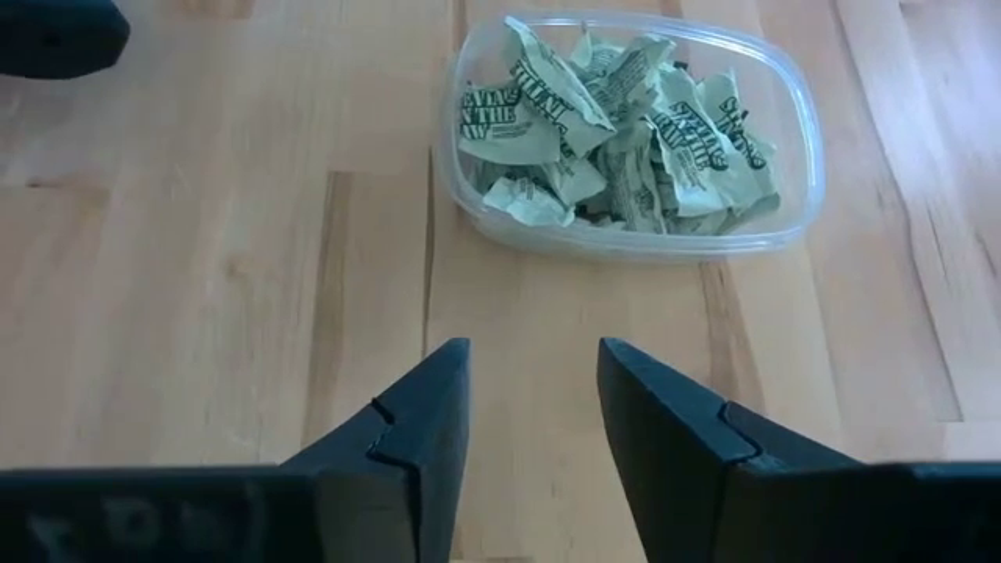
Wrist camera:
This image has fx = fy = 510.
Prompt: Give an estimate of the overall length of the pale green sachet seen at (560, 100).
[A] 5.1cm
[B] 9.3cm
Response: A

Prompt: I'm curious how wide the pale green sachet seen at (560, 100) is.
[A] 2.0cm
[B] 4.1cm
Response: A

